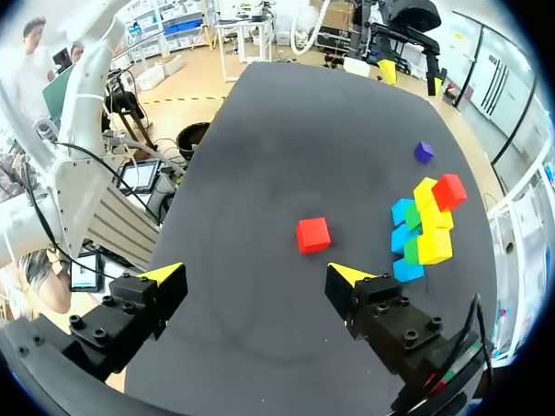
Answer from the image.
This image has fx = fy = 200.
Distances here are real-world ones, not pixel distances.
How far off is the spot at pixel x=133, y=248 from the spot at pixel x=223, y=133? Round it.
47cm
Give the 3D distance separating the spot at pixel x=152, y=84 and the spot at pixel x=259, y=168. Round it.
282cm
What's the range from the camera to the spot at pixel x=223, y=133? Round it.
32cm
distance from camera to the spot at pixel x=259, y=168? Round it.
28cm
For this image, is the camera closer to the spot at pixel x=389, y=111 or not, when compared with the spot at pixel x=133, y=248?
yes
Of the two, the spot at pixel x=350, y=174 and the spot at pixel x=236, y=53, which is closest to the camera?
the spot at pixel x=350, y=174
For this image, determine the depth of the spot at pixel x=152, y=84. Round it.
185cm
